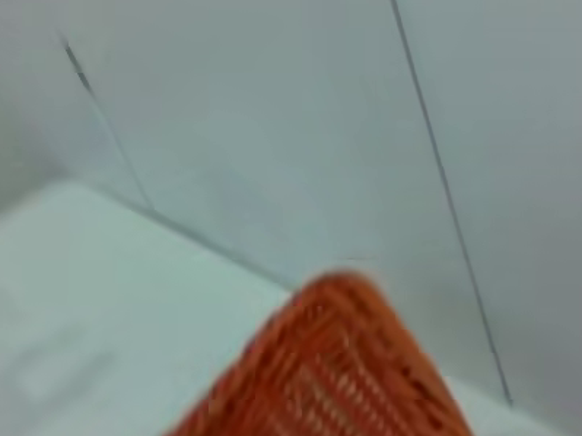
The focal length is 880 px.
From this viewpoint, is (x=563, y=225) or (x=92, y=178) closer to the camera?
(x=563, y=225)

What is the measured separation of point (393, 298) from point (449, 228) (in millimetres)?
98

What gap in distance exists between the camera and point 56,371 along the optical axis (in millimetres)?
623

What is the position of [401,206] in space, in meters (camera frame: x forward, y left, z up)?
(0.423, -0.053, 0.006)

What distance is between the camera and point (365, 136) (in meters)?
0.411

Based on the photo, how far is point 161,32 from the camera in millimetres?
515

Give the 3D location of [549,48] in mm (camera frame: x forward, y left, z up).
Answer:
(290, -84, 55)

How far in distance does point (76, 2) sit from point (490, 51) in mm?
353

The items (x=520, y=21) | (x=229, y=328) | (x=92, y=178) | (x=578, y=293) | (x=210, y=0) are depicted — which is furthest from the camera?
(x=92, y=178)

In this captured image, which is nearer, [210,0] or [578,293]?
[578,293]

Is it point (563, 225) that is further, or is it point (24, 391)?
point (24, 391)

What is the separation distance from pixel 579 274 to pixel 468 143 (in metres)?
0.068

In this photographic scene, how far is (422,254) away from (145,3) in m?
0.214

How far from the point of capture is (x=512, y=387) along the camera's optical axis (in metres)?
0.444

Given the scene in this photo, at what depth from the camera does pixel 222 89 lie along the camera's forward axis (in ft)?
1.633

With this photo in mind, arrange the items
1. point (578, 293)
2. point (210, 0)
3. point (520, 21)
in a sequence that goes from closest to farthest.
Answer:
point (520, 21)
point (578, 293)
point (210, 0)

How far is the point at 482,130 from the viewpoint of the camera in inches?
13.44

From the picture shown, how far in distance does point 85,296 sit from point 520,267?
16.06 inches

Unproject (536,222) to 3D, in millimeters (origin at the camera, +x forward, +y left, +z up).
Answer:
(351, -98, -2)

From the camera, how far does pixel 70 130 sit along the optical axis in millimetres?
778

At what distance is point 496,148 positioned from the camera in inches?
13.46

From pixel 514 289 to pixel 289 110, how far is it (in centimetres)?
14.6

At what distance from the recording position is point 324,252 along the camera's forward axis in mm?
524
